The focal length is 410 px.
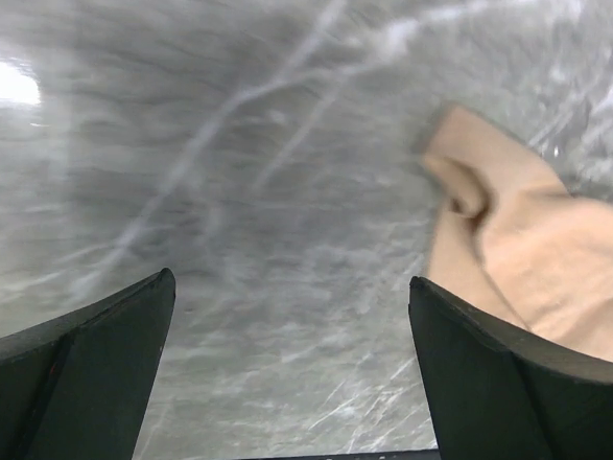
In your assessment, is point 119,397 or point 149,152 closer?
point 119,397

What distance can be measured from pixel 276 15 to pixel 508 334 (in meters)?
0.12

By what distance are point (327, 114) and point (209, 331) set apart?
0.389 feet

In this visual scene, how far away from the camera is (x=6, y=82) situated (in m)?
0.12

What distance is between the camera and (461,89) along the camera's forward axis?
0.590ft

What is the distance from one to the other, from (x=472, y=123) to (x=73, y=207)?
0.17 meters

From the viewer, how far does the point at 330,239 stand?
19.8 centimetres

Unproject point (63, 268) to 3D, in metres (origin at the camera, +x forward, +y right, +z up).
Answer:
(0.161, -0.097, -0.015)

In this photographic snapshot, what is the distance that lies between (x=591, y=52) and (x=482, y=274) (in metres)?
0.13

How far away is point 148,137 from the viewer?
0.15 meters

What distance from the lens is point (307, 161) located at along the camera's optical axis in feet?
0.57

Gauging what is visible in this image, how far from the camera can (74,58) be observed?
0.13m

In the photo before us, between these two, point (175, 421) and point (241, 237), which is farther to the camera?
point (175, 421)

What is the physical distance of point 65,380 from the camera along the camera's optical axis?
0.273 ft

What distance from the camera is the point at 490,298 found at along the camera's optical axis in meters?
0.26

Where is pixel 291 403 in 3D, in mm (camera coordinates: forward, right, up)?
(255, -9, -109)

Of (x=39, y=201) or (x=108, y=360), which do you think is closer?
(x=108, y=360)

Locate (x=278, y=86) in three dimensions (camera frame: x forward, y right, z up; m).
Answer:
(0.153, -0.011, 0.054)

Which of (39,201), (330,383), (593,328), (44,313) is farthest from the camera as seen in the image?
(593,328)

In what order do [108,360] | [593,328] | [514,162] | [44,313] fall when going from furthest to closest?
[593,328] > [514,162] > [44,313] > [108,360]

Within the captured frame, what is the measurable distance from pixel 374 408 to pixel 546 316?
0.449 feet

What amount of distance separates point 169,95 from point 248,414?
190 millimetres

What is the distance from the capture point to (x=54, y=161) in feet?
0.46
